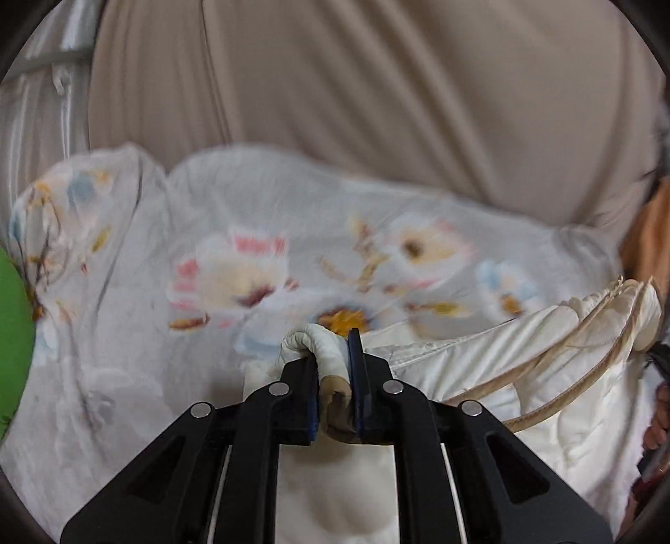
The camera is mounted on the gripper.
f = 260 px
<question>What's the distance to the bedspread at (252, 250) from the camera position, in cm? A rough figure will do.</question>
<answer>~37 cm</answer>
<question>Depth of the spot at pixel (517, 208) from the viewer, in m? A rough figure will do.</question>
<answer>~0.54 m</answer>
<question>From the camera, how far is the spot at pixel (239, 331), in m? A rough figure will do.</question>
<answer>~0.29 m</answer>
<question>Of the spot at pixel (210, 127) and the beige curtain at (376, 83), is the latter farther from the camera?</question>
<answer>no</answer>
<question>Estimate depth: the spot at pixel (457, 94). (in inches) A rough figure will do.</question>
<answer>~14 in</answer>
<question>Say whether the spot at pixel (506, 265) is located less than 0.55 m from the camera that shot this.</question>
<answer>yes</answer>
